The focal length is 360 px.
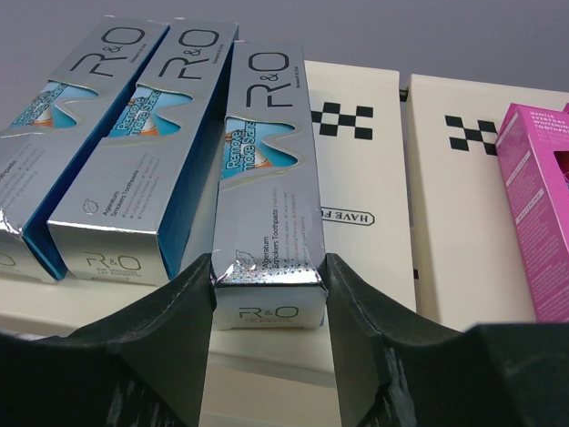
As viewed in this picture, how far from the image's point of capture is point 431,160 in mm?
233

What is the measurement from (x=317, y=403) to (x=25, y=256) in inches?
10.69

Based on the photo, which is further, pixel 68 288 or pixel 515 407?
pixel 68 288

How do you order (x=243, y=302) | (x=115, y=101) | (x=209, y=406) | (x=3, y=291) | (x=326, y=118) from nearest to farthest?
1. (x=243, y=302)
2. (x=3, y=291)
3. (x=115, y=101)
4. (x=326, y=118)
5. (x=209, y=406)

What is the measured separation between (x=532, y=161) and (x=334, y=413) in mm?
259

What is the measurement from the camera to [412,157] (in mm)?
239

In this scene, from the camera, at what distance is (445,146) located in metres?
0.243

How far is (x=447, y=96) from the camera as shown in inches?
10.96

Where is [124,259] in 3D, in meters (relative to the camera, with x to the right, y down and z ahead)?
(-0.070, 0.020, 0.155)

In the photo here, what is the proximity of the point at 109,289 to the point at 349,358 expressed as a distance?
125mm

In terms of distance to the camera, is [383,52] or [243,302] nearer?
[243,302]

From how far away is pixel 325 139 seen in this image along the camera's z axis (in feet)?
0.801

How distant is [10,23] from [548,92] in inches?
22.51

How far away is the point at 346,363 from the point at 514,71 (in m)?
0.414

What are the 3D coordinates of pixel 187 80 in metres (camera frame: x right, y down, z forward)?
(-0.056, -0.077, 0.208)

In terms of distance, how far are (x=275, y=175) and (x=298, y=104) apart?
0.194ft

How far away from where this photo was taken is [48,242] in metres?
0.153

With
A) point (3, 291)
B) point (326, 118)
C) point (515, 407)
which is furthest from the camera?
point (326, 118)

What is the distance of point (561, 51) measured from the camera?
35.9 cm

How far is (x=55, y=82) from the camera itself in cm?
20.0

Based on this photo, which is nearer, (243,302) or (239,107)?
(243,302)

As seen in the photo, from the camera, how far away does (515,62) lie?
37.2 cm

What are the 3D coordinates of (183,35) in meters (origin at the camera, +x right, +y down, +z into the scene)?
(-0.068, -0.119, 0.239)
